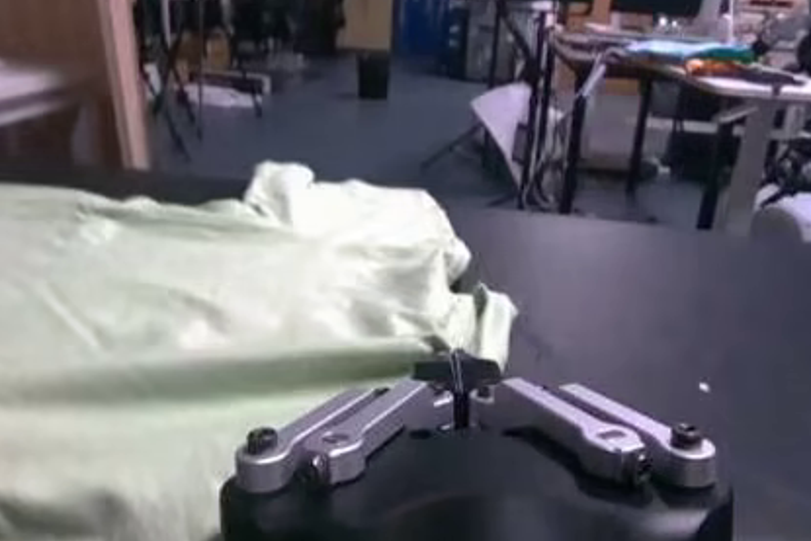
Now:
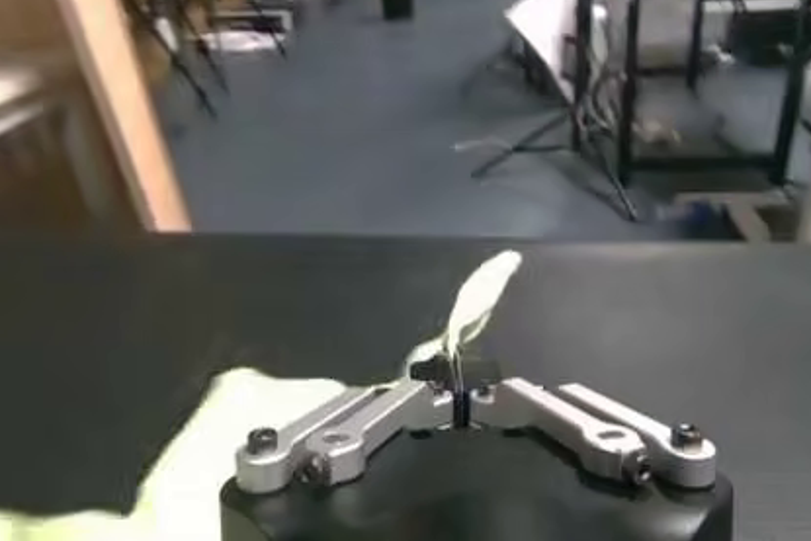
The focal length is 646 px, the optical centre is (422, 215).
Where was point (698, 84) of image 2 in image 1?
[637, 191]
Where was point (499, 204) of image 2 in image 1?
hidden
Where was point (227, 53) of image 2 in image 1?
[206, 106]
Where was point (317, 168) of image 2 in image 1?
hidden
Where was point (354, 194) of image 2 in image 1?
hidden
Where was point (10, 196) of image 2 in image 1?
hidden
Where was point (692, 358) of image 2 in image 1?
[539, 259]
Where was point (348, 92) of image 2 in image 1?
[317, 155]
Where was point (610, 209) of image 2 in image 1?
hidden
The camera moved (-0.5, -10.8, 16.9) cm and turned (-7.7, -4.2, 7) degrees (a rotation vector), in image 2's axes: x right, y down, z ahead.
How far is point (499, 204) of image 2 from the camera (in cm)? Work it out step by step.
Match in image 1: hidden, so can't triangulate
Depth by eye ≈ 214.7 cm
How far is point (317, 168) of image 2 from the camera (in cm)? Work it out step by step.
Match in image 1: hidden, so can't triangulate
Depth by eye ≈ 254.7 cm
